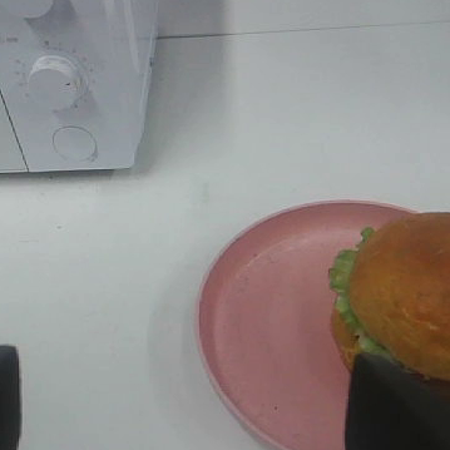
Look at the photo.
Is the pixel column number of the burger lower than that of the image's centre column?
no

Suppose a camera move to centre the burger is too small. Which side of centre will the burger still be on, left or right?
right

